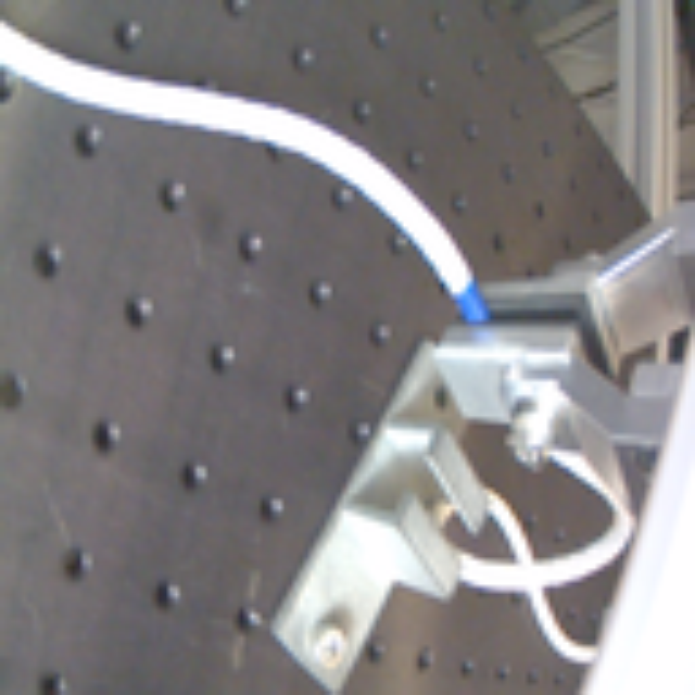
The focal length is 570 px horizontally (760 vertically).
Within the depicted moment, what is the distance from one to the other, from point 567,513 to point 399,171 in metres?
0.14

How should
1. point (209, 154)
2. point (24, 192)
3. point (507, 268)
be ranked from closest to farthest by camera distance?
point (24, 192) < point (209, 154) < point (507, 268)

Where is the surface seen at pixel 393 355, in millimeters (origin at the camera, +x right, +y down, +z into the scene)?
(17, 2, 185)

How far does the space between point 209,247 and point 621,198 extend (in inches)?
9.62

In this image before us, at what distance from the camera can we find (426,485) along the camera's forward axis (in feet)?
0.55

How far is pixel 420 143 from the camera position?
19.6 cm

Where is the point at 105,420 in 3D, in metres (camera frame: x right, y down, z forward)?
(-0.057, 0.014, 0.130)

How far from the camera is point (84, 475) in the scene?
12.6cm

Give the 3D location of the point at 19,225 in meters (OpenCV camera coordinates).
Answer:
(-0.075, -0.021, 0.118)

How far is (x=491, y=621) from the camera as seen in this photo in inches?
8.38

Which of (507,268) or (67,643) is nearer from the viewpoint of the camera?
(67,643)

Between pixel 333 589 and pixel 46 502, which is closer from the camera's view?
pixel 46 502

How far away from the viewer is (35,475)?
0.12m

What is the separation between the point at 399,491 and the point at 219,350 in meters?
0.06

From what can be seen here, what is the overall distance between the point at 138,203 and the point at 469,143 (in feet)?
0.43

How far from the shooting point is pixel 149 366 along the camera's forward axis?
137 mm

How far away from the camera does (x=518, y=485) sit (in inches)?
8.81

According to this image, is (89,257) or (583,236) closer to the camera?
(89,257)

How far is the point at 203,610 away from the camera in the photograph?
143 mm

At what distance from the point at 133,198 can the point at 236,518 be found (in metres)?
0.07

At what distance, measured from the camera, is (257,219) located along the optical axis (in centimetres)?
15.7

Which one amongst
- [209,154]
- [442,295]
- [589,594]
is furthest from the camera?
[589,594]

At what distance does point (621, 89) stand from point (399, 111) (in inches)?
12.05
